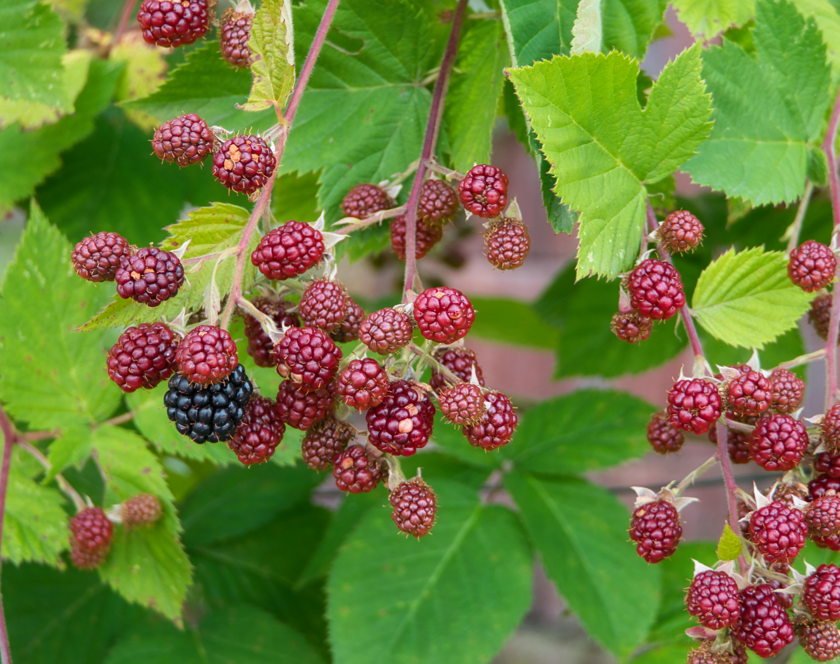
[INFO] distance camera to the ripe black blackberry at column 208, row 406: 255mm
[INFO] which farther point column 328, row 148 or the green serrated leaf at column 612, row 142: point column 328, row 148
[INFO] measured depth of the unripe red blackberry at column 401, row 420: 256mm
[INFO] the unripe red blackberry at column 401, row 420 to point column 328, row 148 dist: 108mm
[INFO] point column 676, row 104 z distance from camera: 281mm
